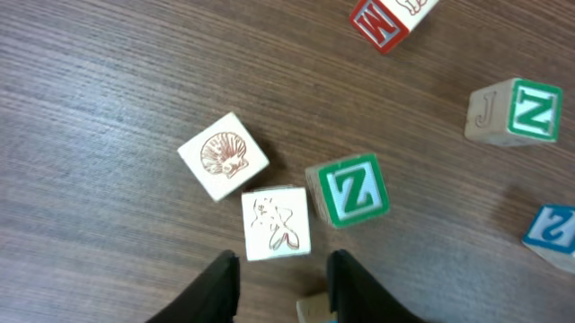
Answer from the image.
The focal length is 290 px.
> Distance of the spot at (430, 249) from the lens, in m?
~0.175 meters
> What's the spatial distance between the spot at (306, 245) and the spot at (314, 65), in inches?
~4.0 inches
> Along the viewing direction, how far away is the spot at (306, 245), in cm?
~13.3 centimeters
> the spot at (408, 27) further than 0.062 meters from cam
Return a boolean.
True
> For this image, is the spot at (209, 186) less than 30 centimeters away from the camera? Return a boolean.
True
